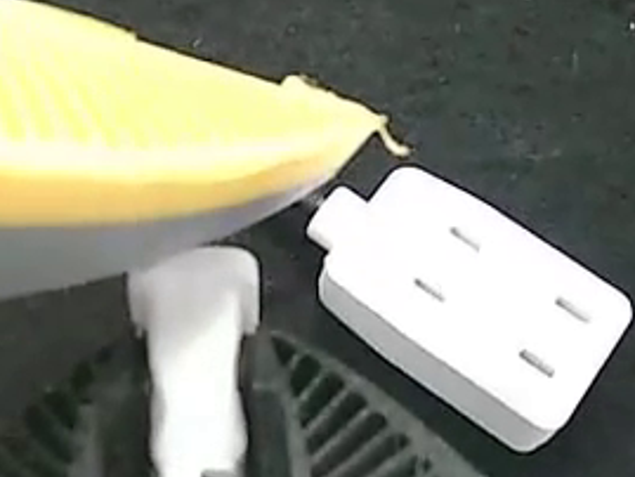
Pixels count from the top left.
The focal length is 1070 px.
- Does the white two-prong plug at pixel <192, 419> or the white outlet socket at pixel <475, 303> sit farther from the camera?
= white outlet socket
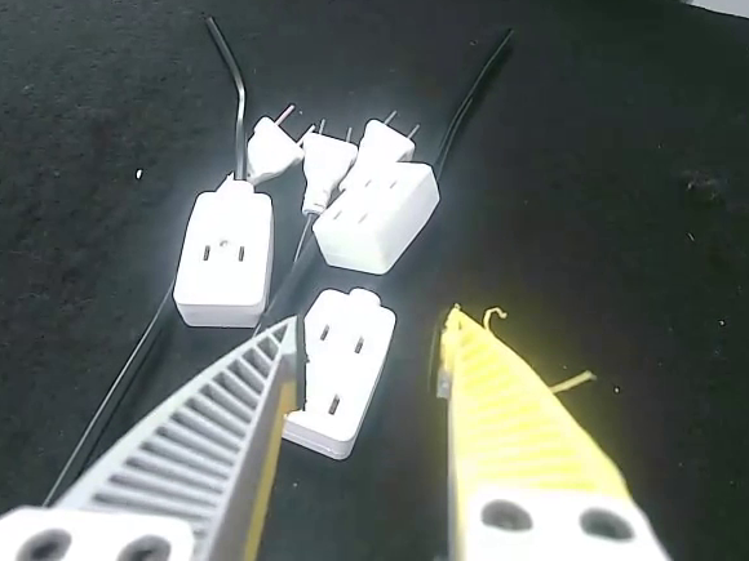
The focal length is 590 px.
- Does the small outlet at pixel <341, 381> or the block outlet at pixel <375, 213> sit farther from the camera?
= block outlet
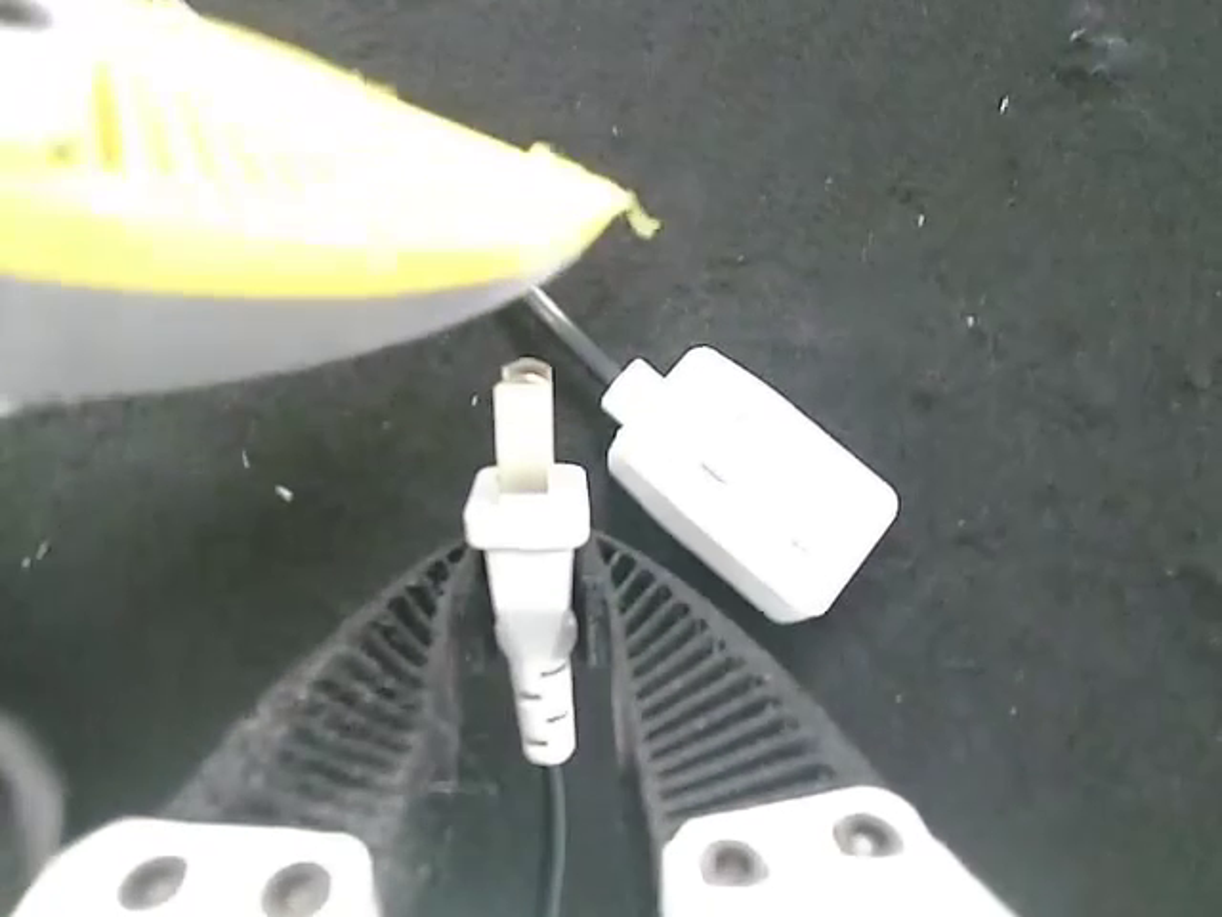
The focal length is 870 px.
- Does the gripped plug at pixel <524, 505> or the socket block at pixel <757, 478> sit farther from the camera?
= socket block
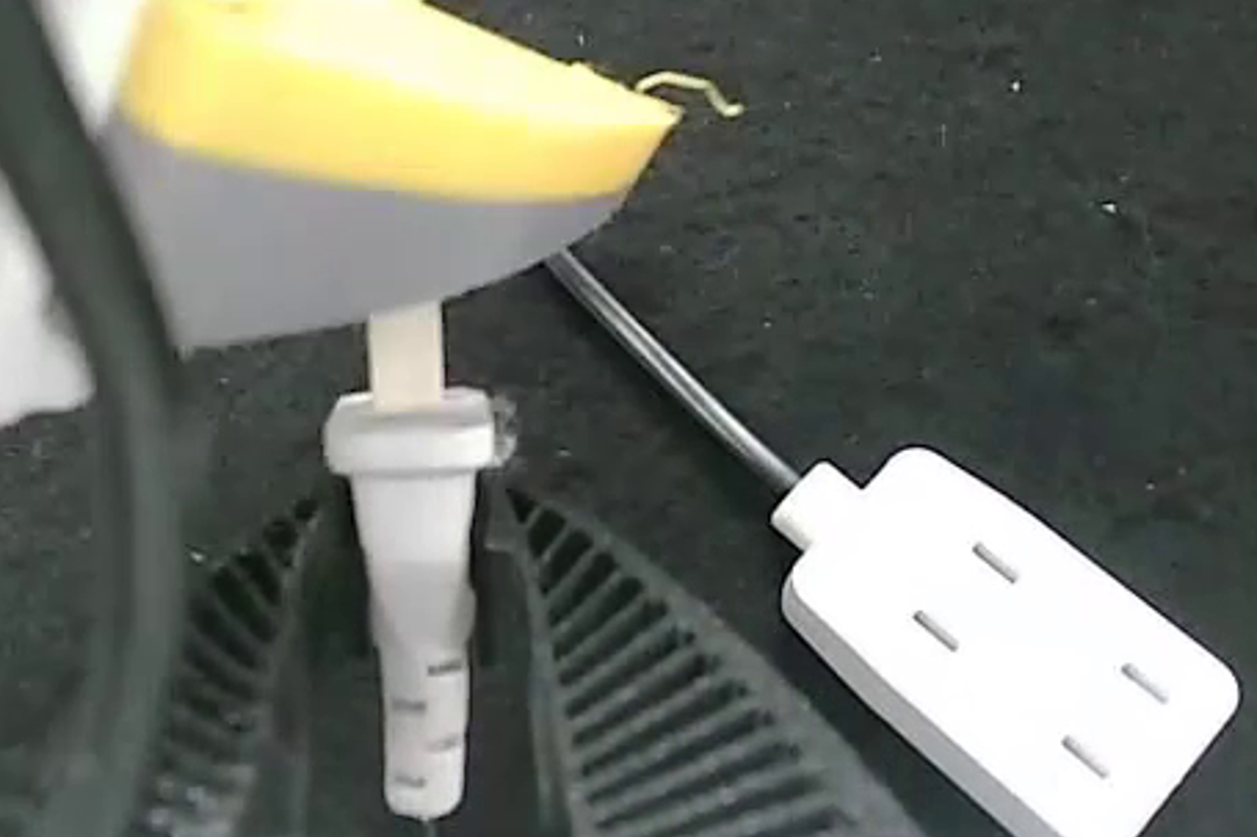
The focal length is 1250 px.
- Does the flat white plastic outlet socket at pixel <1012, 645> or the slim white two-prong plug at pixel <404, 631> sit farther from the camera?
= flat white plastic outlet socket
